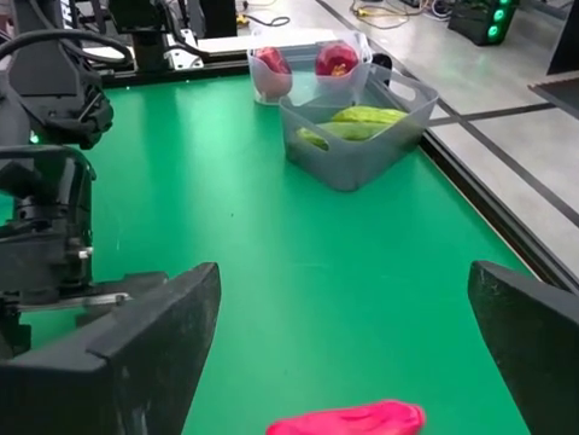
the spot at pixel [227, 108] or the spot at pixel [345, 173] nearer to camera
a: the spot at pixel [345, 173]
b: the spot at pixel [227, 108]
a
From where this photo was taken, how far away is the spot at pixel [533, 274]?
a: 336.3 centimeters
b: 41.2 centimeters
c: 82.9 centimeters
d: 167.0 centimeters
b
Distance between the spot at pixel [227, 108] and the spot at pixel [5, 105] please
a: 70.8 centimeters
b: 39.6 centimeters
b
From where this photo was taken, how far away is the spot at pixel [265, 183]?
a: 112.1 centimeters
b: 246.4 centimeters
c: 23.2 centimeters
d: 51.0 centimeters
d
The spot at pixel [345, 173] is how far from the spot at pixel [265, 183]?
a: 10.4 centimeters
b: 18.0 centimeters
a
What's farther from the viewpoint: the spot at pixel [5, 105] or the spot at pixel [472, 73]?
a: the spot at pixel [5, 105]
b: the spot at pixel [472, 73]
b
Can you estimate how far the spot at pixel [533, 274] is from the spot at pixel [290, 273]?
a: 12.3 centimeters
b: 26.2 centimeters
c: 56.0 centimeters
b
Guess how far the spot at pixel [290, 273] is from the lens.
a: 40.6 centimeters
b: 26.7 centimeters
a
